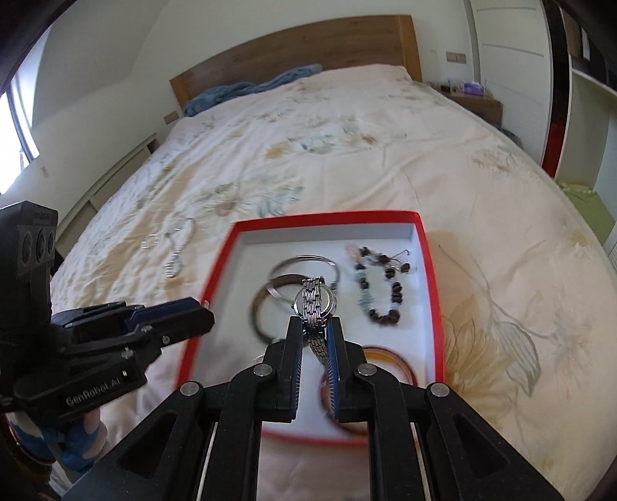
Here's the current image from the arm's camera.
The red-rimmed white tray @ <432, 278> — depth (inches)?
~6.9 inches

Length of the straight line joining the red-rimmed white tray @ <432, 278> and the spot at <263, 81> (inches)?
~70.3 inches

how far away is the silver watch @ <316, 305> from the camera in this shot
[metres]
~0.125 metres

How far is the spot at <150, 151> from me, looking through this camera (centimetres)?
~168.0 centimetres

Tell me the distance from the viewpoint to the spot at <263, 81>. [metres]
~1.303 metres

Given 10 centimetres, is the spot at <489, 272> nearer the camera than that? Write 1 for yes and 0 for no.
0

